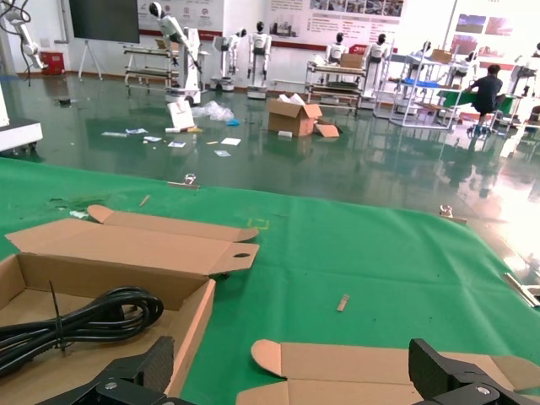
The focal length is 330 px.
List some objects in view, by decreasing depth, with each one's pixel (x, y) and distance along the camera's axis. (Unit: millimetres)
metal cart: [144, 74], 5504 mm
red box: [54, 62], 5396 mm
metal cart: [348, 98], 5340 mm
white humanoid robot: [224, 45], 5324 mm
white humanoid robot: [260, 42], 5243 mm
white humanoid robot: [191, 89], 5085 mm
white humanoid robot: [335, 51], 5008 mm
brown cardboard box: [352, 61], 4935 mm
white humanoid robot: [375, 54], 4848 mm
clear plastic bag: [215, 111], 4728 mm
white humanoid robot: [467, 72], 4459 mm
brown cardboard box: [440, 56], 4414 mm
brown cardboard box: [296, 119], 4106 mm
white humanoid robot: [13, 133], 2527 mm
open cardboard box: [174, 260], 425 mm
black coiled cable: [120, 314], 351 mm
brown cardboard box: [314, 374], 337 mm

